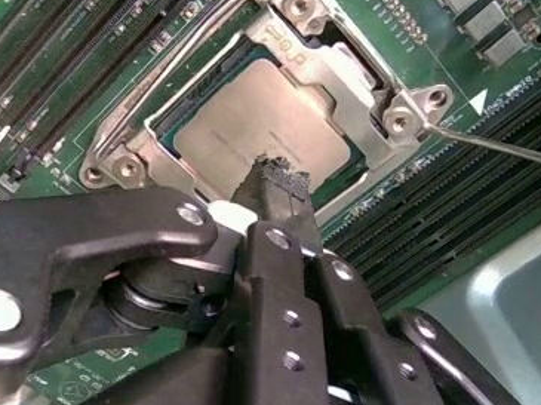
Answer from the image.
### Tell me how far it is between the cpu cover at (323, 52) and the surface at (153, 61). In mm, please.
about 49 mm

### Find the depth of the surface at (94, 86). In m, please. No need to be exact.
about 0.17 m

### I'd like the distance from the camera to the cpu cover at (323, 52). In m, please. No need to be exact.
about 0.16 m

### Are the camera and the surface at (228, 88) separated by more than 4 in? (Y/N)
Y

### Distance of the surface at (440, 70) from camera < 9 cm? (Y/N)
N

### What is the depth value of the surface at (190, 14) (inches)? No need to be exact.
about 6 in

